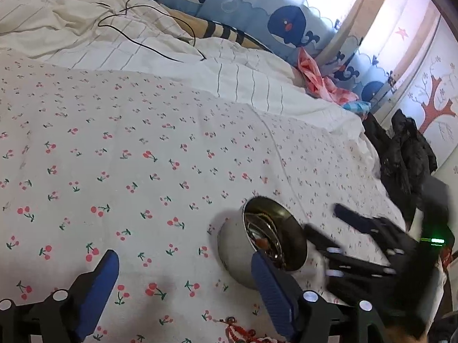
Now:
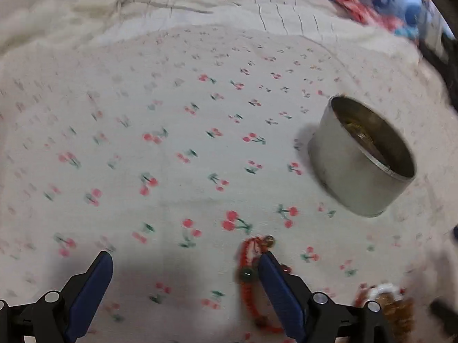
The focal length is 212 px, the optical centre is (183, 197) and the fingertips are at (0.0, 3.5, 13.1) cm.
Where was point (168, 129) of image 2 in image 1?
[110, 204]
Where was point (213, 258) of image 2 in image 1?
[137, 313]
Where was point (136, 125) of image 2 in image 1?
[84, 192]
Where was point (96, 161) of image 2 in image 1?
[48, 219]
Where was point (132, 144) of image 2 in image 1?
[79, 211]
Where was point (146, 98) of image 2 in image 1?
[95, 164]
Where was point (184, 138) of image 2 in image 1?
[122, 216]
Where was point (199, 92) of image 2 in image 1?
[141, 169]
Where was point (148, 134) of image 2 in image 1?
[93, 206]
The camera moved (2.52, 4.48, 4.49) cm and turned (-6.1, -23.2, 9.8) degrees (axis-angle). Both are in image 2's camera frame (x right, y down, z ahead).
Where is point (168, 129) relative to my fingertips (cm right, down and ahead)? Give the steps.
Match in image 1: (110, 204)
Lens distortion: small
Without the rotation = (110, 204) rotated by (6.1, 23.2, -9.8) degrees = (198, 186)
Shift in y = 186 - 129 = 57 px
Pixels from centre = 186 - 197 = -11 px
Depth = (focal length × move down - pixels from centre × move ahead) / shift = (212 × 4.48 - (-11) × 4.49) / 57 = (949.76 - (-49.39)) / 57 = 999.15 / 57 = 17.5 cm
Right of the camera ≈ -1.3 cm
Down from the camera ≈ -5.9 cm
Offset = (right, down, depth) - fingertips = (-1.3, -5.9, 17.5) - (0.0, 3.5, 13.1) = (-1.3, -9.4, 4.4) cm
Between the fingers? no
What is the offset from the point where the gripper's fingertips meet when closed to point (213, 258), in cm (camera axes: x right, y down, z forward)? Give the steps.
Match in image 1: (137, 313)
Lens distortion: too large to triangulate
Estimated depth ≈ 12.2 cm
Right of the camera = (x - centre x) × depth / focal length = (213 - 183) × 12.2 / 212 = 1.7 cm
Down from the camera = (y - centre y) × depth / focal length = (258 - 197) × 12.2 / 212 = 3.5 cm
Offset = (right, down, depth) - fingertips = (1.7, 3.5, 12.2) - (0.0, 3.5, 13.1) = (1.7, 0.0, -0.9) cm
Between the fingers? yes
